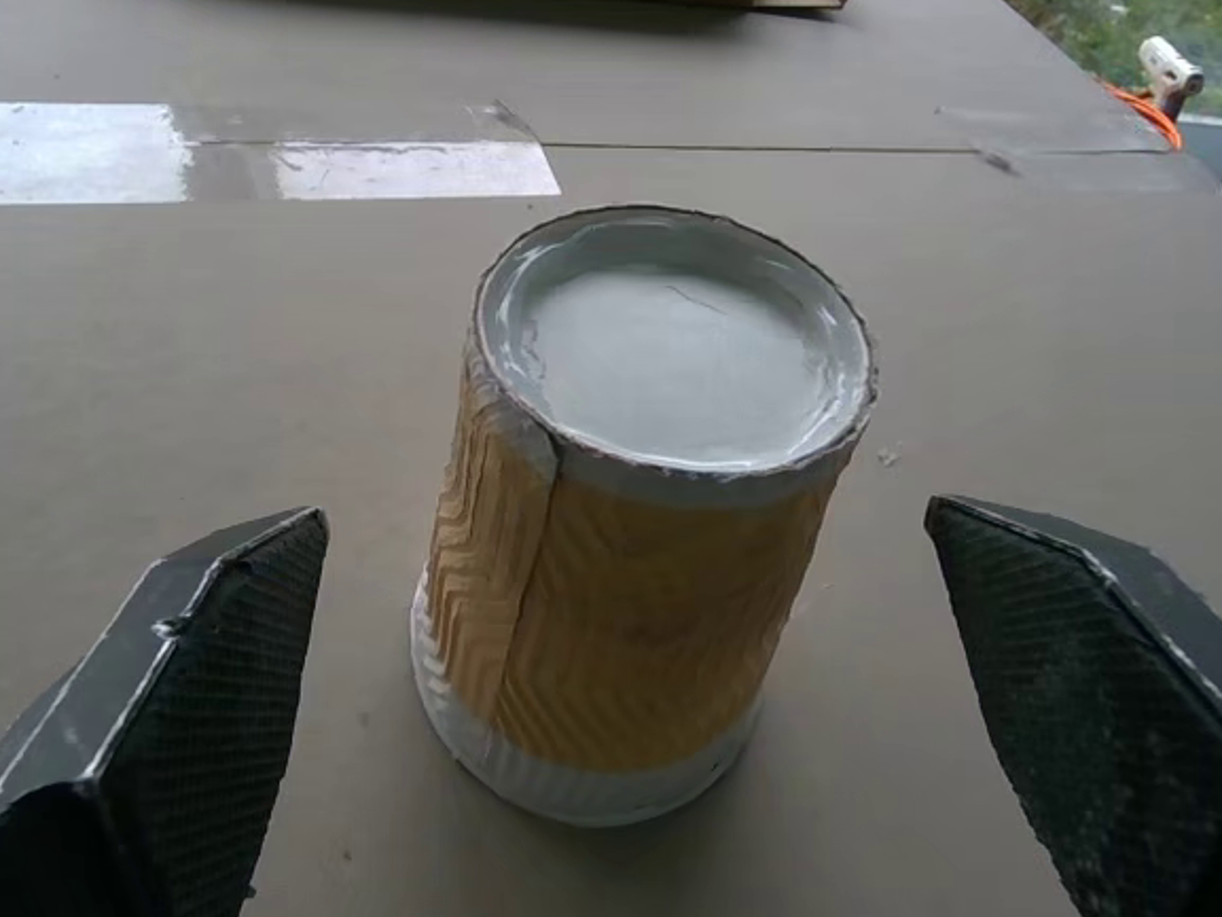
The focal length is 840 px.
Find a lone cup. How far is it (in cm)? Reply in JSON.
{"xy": [634, 513], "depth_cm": 9.4}
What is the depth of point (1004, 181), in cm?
31.9
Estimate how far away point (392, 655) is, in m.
0.160
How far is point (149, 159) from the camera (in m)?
0.262
